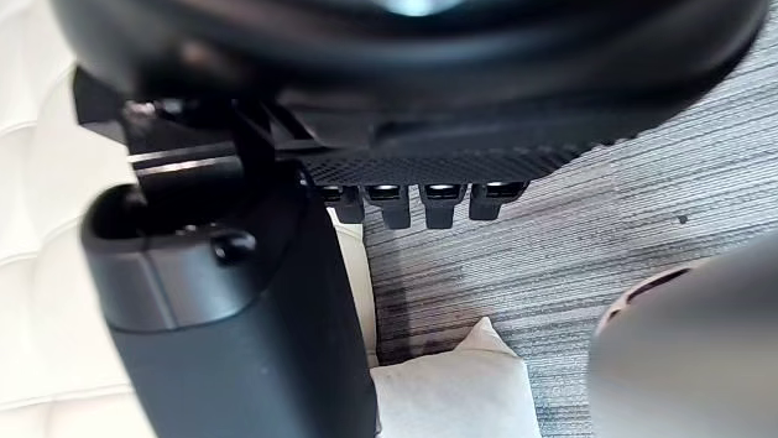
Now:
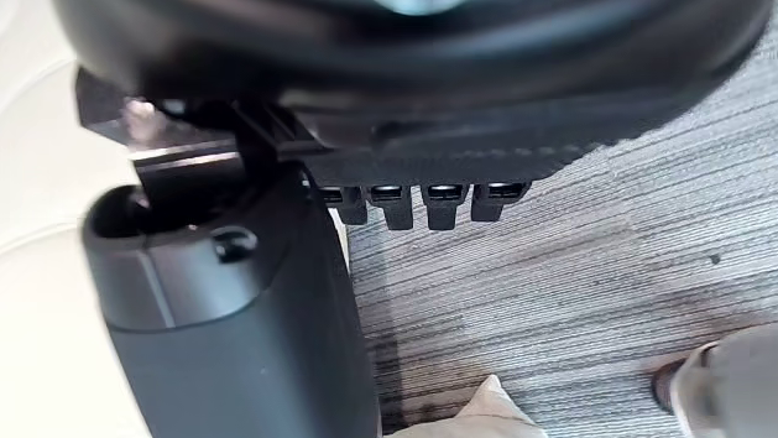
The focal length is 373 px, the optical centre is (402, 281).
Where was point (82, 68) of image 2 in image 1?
on the gripper
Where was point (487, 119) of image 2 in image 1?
on the gripper
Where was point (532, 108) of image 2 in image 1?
on the gripper
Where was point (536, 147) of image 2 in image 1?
on the gripper
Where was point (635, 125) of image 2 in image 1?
on the gripper
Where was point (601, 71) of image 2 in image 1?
on the gripper
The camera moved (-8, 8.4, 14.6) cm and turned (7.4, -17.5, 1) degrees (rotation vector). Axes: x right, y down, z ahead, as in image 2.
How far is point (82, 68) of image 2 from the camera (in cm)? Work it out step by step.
Match in image 1: it moves with the camera, so can't triangulate
Depth by eye ~ 5.2 cm
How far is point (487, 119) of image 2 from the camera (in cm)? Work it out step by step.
Match in image 1: it moves with the camera, so can't triangulate
Depth by eye ~ 5.5 cm
